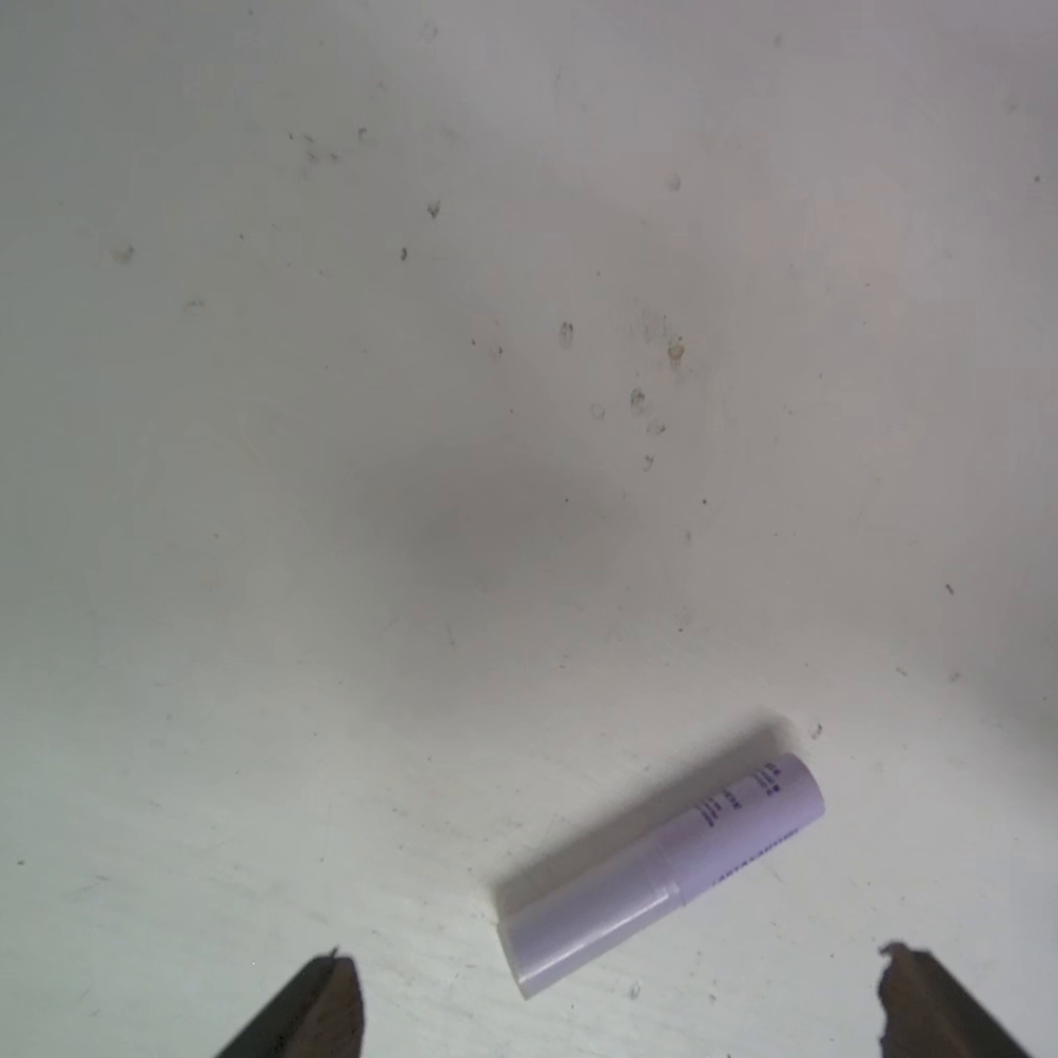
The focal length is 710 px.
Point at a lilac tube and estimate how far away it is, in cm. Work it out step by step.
Pixel: (733, 825)
Edge pixels: (509, 963), (812, 779)
Apparent span = √((812 - 509)² + (963 - 779)²) = 354 px
Physical span ≈ 8.0 cm
Depth = focal length × physical span / apparent span = 710 × 8.0 / 354 = 16.0 cm
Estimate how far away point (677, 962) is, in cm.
18.0
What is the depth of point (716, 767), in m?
0.181
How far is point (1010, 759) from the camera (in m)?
0.208
